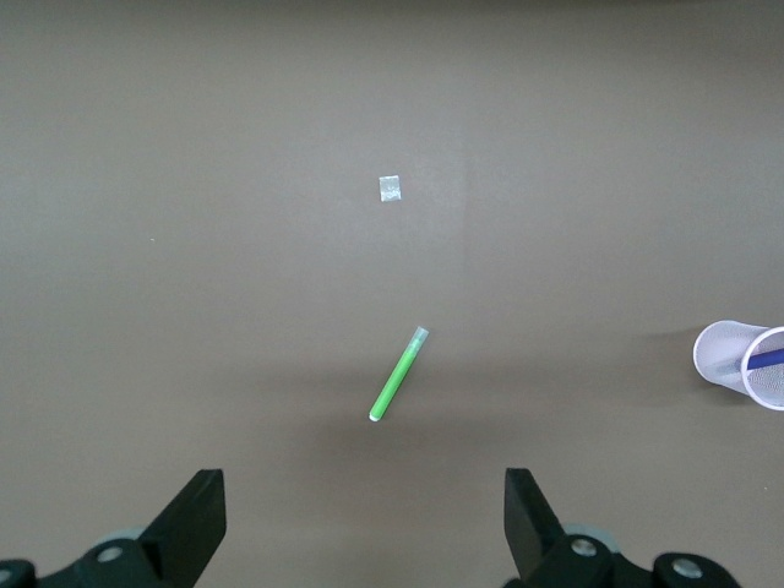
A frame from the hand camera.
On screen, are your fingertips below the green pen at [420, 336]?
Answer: yes
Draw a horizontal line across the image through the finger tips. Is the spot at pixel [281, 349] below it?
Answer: no
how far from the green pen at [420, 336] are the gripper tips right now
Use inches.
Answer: 16.6
